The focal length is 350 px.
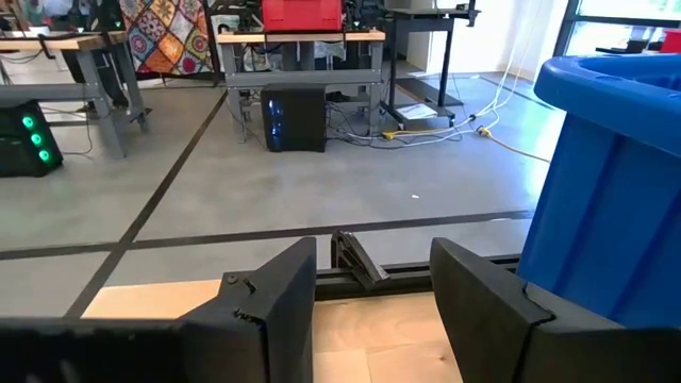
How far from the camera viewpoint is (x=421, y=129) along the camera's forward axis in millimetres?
3059

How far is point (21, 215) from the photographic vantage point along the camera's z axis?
6.293ft

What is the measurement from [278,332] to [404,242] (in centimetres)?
169.5

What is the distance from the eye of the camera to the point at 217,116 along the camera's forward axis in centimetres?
341.5

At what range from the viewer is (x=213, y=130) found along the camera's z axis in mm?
3090

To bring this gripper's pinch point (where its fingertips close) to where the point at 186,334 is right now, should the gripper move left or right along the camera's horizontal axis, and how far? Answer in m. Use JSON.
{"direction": "left", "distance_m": 0.026}

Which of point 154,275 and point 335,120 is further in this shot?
point 335,120

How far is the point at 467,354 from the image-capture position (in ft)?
0.265

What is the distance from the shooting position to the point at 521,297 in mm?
66

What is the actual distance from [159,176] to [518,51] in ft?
16.908

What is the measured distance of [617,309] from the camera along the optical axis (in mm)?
153

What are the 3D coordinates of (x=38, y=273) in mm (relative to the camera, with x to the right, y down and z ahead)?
(-1360, 353, 1518)

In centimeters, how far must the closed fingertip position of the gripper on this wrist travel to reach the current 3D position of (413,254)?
158.2

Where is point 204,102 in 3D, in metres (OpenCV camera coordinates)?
(-1.560, -1.038, 3.854)

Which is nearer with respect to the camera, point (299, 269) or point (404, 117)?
point (299, 269)

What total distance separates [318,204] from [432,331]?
1.781 metres

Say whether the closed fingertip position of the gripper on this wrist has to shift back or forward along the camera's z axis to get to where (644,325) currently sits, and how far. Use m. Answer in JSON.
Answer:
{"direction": "forward", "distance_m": 0.031}

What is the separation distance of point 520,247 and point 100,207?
231.7cm

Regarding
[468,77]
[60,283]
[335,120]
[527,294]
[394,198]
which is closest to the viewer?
[527,294]

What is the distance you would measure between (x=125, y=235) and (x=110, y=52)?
1.754 meters

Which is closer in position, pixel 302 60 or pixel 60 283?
pixel 60 283

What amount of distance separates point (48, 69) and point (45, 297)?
1.788 meters

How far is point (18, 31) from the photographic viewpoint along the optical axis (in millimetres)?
2187

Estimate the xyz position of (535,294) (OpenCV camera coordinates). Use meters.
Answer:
(0.038, 0.020, 0.067)

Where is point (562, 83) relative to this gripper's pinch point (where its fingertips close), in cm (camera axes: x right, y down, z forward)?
(8.7, -6.8, 4.1)

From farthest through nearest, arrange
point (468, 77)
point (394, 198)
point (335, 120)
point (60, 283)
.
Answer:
point (468, 77)
point (335, 120)
point (394, 198)
point (60, 283)

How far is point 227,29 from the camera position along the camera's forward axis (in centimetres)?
264.1
